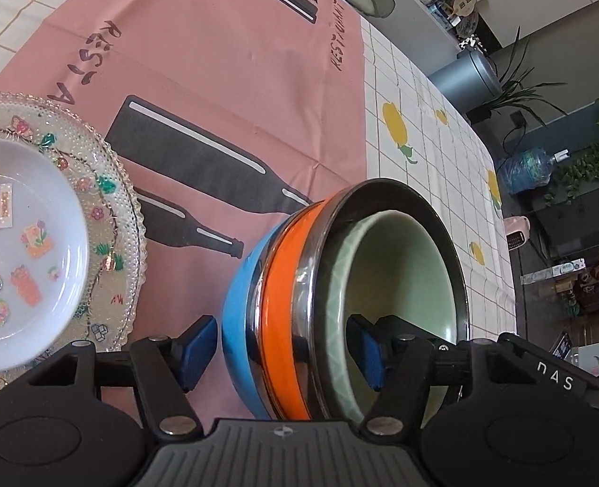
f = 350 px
I'm checking: pixel (245, 45) further than 150 millimeters from the camera?
Answer: yes
Tell me the distance from the viewpoint to pixel (319, 1). Answer in millimetres. A rough figure will do. Just the number.
Answer: 381
What's the depth to pixel (341, 97)? Answer in millimetres. A rough figure will do. Just the number.
Answer: 334
How much is the distance from pixel (245, 45) to pixel (235, 213)? Answer in millimetres. A rough figure will do. Just the number.
Answer: 157
what depth is pixel (565, 119) at
Answer in millimetres. A rough figure will do. Just the number.
Answer: 1835
Camera distance of pixel (234, 21)? Answer in millimetres. A rough figure will do. Just the number.
Answer: 263
